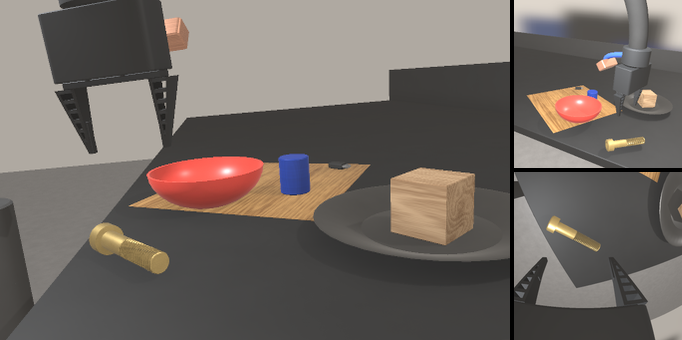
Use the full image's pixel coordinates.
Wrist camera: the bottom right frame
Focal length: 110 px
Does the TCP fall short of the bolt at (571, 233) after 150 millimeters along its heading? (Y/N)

N.

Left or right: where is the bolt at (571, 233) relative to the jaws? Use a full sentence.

Measured against the claw, the bolt at (571, 233) lies left.

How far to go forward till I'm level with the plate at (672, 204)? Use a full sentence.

Projected onto the approach axis, the distance from the fingertips to the plate at (672, 204) comes to 11.7 centimeters.

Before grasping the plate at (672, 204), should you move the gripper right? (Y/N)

Y.

